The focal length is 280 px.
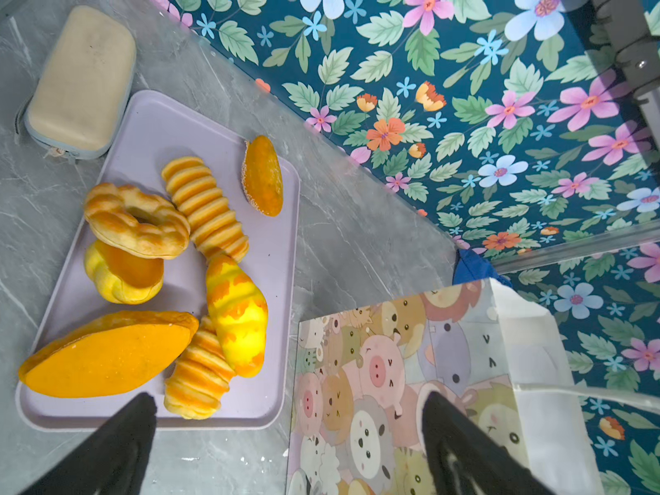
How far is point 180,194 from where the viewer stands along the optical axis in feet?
1.027

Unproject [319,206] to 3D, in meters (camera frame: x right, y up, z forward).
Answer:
(-0.023, 0.070, 0.518)

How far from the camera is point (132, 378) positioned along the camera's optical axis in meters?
0.230

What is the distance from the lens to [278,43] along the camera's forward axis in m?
0.472

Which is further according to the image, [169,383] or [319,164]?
[319,164]

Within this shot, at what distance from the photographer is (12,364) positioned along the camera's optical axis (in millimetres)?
204

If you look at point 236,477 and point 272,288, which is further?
point 272,288

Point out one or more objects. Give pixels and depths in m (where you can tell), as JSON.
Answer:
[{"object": "upright white paper bag", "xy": [382, 386], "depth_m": 0.270}, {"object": "oval bun", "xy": [262, 176], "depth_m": 0.380}, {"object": "ring doughnut", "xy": [137, 221]}, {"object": "pale beige bar-shaped case", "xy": [83, 81], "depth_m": 0.266}, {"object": "big orange bun", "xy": [108, 355], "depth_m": 0.216}, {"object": "ridged loaf", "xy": [207, 207], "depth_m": 0.322}]

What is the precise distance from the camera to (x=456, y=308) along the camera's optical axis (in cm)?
23.9

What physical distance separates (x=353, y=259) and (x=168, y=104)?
1.262 feet

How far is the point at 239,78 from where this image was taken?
0.480 metres

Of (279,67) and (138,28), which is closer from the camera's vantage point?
(138,28)

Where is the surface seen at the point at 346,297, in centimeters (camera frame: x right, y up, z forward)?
(2.5, -8.3, 49.7)

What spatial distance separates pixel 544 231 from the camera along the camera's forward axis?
0.811 meters

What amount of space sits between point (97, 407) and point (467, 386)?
325mm

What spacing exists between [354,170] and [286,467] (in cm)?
51.5

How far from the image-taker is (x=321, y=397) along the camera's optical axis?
13.16 inches

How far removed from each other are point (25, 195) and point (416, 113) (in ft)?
1.981
